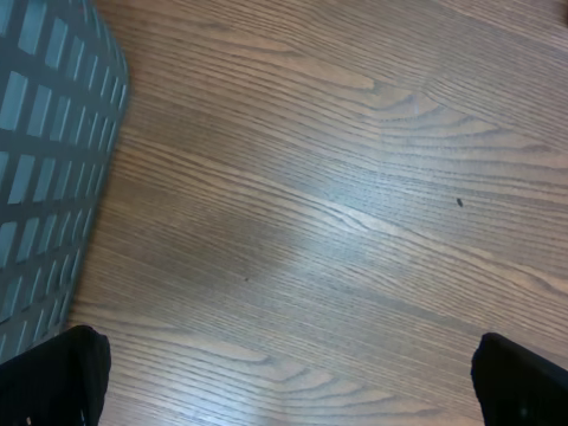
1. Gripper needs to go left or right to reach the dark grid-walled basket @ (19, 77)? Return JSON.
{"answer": "left"}
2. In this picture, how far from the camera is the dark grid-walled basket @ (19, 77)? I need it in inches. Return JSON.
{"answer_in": 7.1}
